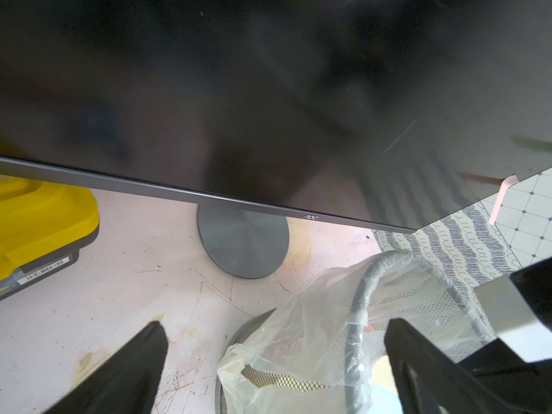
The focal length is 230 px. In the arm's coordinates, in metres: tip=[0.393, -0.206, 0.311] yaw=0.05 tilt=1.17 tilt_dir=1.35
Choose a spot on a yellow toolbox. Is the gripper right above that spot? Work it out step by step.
Yellow toolbox: at (22, 225)
Spot straight below the gripper: (157, 366)
Offset right in the picture ~ -0.131 m
Offset up in the picture ~ 0.067 m
Picture right, in the arm's axes = (cos(yaw), sin(yaw)) = (cos(0.05), sin(0.05)) = (0.999, 0.050)
Picture up, in the arm's axes = (-sin(yaw), cos(yaw)) = (-0.050, 0.999)
Move = offset right * picture right + offset up * picture up = -0.131 * (0.999, 0.050) + 0.067 * (-0.050, 0.999) = (-0.134, 0.060) m
New position = tip + move = (0.393, -0.206) + (-0.134, 0.060) = (0.259, -0.146) m
Distance to move = sqrt((-0.134)**2 + 0.060**2) = 0.147 m
Lined up (within 0.02 m)? 0.147 >= 0.02, so no
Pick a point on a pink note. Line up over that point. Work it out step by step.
Pink note: at (512, 180)
Spot straight below the gripper: (157, 366)
Offset right in the picture ~ 0.387 m
Offset up in the picture ~ 0.212 m
Picture right, in the arm's axes = (cos(yaw), sin(yaw)) = (cos(0.05), sin(0.05)) = (0.999, 0.050)
Picture up, in the arm's axes = (-sin(yaw), cos(yaw)) = (-0.050, 0.999)
Move = offset right * picture right + offset up * picture up = 0.387 * (0.999, 0.050) + 0.212 * (-0.050, 0.999) = (0.376, 0.231) m
New position = tip + move = (0.393, -0.206) + (0.376, 0.231) = (0.769, 0.025) m
Distance to move = sqrt(0.376**2 + 0.231**2) = 0.441 m
Lined up before moving (within 0.02 m)? 0.441 >= 0.02, so no
